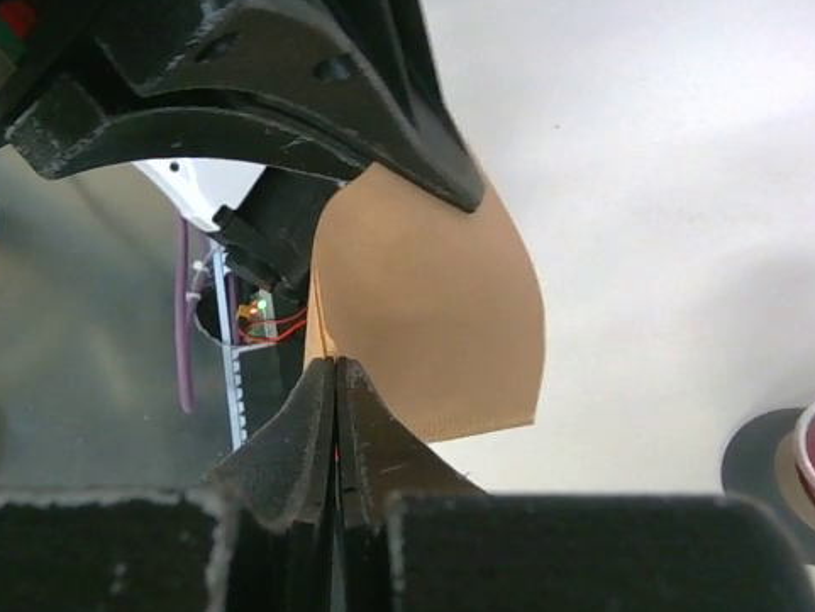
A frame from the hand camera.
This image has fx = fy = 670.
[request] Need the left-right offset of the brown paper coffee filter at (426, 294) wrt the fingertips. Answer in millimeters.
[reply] I'd say 23 mm right.
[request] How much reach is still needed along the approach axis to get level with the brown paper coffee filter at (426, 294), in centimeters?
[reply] Looks like 2.8 cm.
